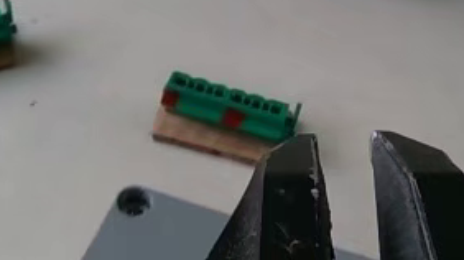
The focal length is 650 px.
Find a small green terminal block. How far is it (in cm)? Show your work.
Position in the image: (191, 96)
Edges: (163, 89), (295, 125)
Size in pixels = √((295 - 163)² + (125 - 89)²) = 137 px
Actual size ≈ 4.8 cm
Depth = focal length × actual size / size in pixels = 650 × 4.8 / 137 = 22.8 cm
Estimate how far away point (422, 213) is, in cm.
7.2
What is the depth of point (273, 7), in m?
0.293
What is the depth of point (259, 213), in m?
0.072
